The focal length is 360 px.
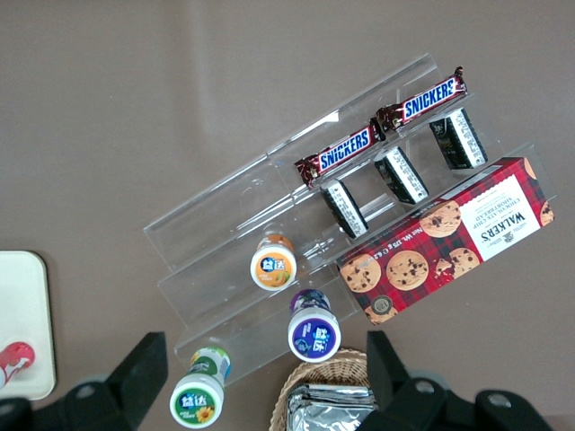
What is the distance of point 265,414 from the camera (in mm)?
619

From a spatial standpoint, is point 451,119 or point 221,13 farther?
point 221,13

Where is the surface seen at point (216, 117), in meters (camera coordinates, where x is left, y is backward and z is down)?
(0.121, -0.561, -0.151)

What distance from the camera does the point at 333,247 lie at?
22.61 inches

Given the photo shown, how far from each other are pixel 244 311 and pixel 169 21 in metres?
0.452

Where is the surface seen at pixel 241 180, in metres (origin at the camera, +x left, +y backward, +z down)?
(0.082, -0.567, -0.052)

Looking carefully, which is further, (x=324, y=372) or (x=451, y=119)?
(x=324, y=372)

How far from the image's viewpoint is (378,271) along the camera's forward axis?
0.415m

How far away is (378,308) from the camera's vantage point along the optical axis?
1.394 ft

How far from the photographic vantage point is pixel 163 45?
21.63 inches

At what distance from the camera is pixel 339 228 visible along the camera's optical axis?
22.92 inches

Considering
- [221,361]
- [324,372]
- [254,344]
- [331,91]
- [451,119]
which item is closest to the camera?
[451,119]

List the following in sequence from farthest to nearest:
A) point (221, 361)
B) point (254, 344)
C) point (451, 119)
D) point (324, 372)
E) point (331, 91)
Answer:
point (324, 372) → point (331, 91) → point (254, 344) → point (221, 361) → point (451, 119)

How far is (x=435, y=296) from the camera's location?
59.5 centimetres

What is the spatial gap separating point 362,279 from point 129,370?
1.090 feet

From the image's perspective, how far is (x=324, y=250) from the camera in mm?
572

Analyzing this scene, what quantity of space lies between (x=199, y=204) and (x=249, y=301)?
0.173m

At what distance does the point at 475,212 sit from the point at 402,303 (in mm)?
133

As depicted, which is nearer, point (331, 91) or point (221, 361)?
point (221, 361)

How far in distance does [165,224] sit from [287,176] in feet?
0.690

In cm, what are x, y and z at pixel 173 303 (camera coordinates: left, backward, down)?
(19.6, -58.8, 15.0)

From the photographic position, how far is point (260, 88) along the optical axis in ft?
1.826

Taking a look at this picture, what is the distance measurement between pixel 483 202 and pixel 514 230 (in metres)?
0.050
